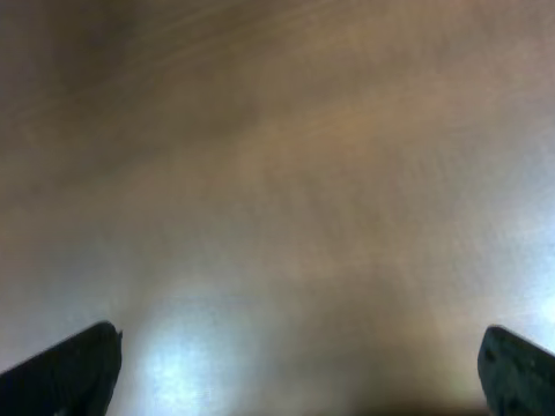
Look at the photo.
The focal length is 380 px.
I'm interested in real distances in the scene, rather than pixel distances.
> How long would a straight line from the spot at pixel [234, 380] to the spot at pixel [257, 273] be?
~0.106m
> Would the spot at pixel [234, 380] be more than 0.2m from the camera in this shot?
Yes
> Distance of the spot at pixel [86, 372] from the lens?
~0.083m
